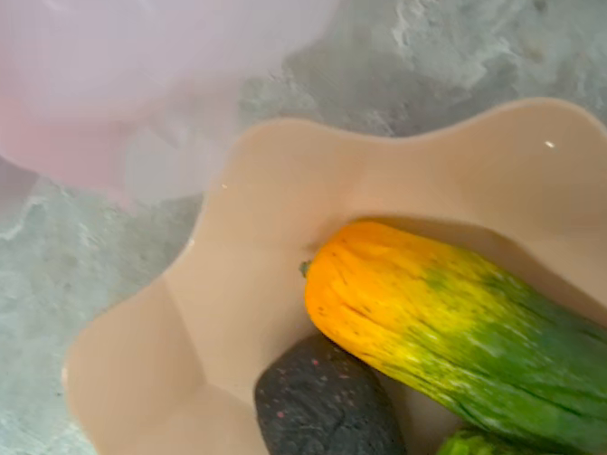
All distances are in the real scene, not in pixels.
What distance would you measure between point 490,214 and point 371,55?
87 millimetres

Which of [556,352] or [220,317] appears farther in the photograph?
[220,317]

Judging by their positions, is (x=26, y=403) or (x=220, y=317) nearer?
(x=220, y=317)

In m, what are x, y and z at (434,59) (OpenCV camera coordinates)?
(0.054, -0.062, 0.264)

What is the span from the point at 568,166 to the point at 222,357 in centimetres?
14.3

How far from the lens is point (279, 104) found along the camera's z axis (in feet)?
0.905

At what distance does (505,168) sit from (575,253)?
0.039m

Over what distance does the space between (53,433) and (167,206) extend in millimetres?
117

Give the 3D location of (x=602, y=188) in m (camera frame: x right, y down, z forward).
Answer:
(0.095, -0.010, 0.197)

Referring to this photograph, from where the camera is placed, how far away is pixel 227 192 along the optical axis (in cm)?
21.6

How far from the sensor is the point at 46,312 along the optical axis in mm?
292

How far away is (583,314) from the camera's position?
0.715 ft

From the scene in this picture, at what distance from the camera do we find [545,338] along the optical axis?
0.191m

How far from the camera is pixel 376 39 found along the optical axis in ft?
0.885

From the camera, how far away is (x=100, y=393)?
0.717ft

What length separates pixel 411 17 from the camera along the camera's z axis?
0.268 meters

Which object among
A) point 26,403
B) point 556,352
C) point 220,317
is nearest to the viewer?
point 556,352

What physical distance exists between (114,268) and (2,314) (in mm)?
62

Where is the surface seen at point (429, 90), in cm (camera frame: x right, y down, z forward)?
(5.2, -5.0, 26.4)

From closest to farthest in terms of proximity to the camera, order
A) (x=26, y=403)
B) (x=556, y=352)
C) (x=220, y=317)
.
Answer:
(x=556, y=352) < (x=220, y=317) < (x=26, y=403)

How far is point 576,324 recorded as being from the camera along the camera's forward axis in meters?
0.199

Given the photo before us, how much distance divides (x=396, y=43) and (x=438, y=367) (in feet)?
0.431
